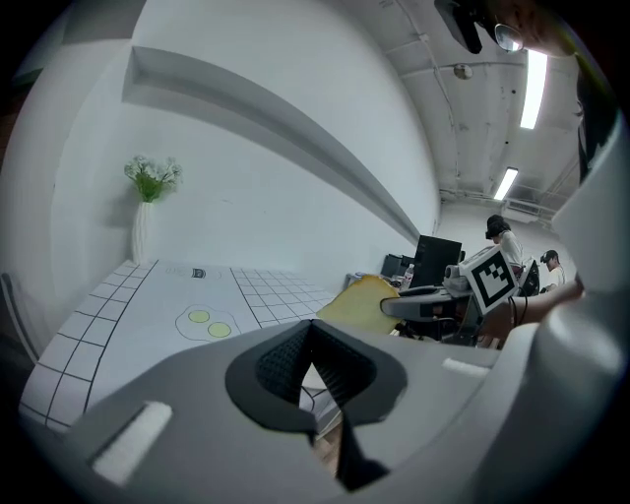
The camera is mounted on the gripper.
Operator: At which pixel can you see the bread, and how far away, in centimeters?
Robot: column 359, row 301, 24.0 cm
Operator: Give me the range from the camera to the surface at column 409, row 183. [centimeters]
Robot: 134.2
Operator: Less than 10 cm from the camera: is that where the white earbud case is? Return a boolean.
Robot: not in view
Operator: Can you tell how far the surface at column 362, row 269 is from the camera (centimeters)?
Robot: 128.0
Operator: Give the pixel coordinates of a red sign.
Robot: not found
